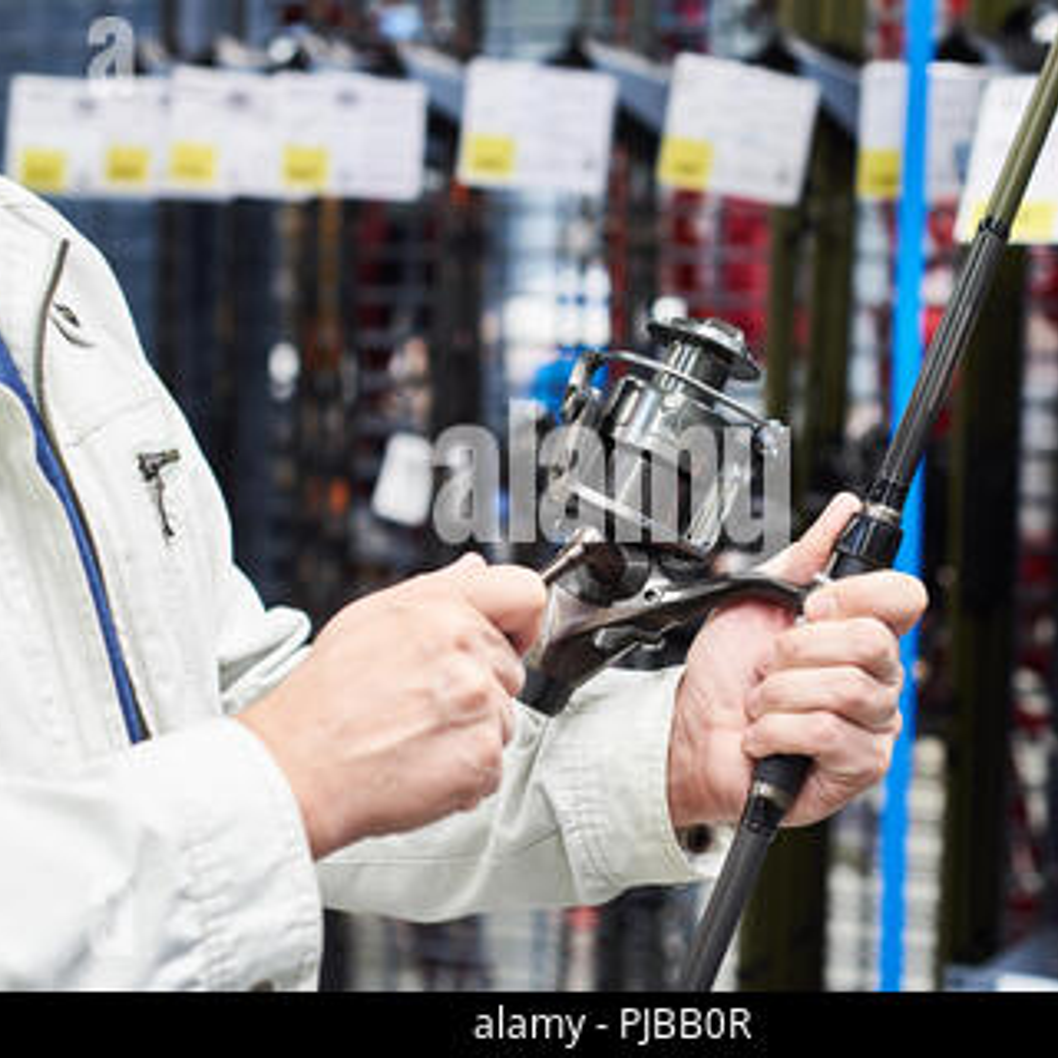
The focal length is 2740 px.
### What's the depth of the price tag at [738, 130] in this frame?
215.2 centimeters

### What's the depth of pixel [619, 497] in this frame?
128.8 centimeters

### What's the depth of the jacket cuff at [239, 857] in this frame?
111.3 centimeters

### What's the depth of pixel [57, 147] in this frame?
237.2 centimeters

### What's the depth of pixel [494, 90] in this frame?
222.2 centimeters

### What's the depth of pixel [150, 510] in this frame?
131.1 centimeters

